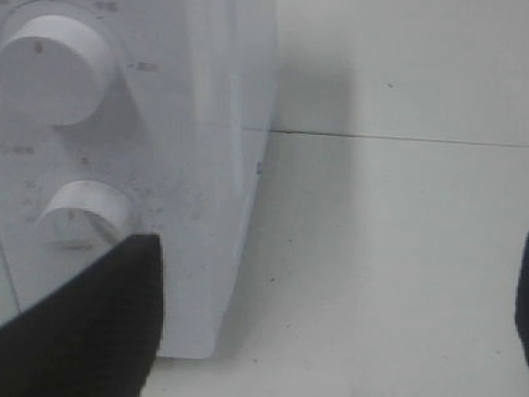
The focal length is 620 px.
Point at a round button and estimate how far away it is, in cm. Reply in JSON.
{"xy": [57, 64], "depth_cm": 21.6}
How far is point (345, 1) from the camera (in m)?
0.855
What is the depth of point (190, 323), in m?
0.303
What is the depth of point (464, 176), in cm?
50.8
